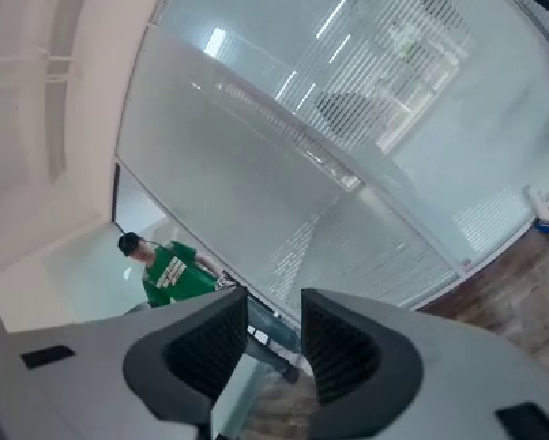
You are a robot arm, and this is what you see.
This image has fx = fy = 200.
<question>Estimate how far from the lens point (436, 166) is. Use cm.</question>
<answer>65.8 cm.</answer>
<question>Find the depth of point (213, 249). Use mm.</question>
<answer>1362 mm.</answer>
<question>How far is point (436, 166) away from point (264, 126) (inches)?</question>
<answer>28.7 in.</answer>
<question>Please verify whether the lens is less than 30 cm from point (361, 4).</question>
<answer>Nope.</answer>
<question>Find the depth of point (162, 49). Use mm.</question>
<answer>788 mm.</answer>
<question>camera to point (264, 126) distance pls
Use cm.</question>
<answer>82.6 cm.</answer>
